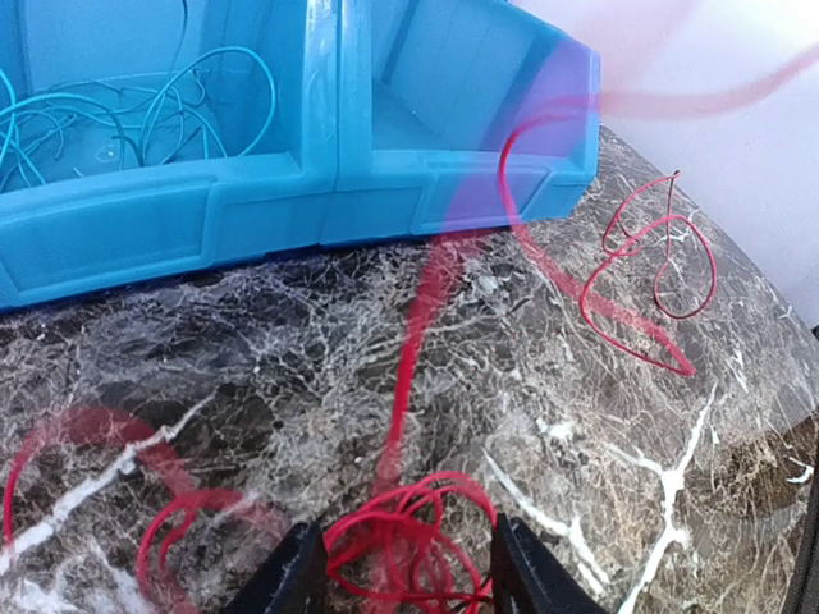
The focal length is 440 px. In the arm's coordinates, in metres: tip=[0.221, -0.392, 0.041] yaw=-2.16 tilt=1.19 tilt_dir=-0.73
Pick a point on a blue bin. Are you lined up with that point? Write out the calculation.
Blue bin: pixel (328, 122)
Spot straight below the gripper: (374, 562)
Offset right in the image ≈ -0.039 m
Offset up in the image ≈ 0.106 m
Image right, in the arm's axes = (cos(yaw), sin(yaw)) = (cos(-2.16), sin(-2.16)) = (-0.556, -0.831)
Image up, in the arm's axes = (-sin(yaw), cos(yaw)) = (0.831, -0.556)
Move = offset right × image right + offset up × image up = -0.039 × (-0.556, -0.831) + 0.106 × (0.831, -0.556) = (0.110, -0.027) m
Goal = tip + move = (0.221, -0.392) + (0.110, -0.027) = (0.331, -0.419) m
Length of the move = √(0.110² + (-0.027)²) = 0.113 m
Lined up (within 0.02 m)? 0.113 ≥ 0.02, so no
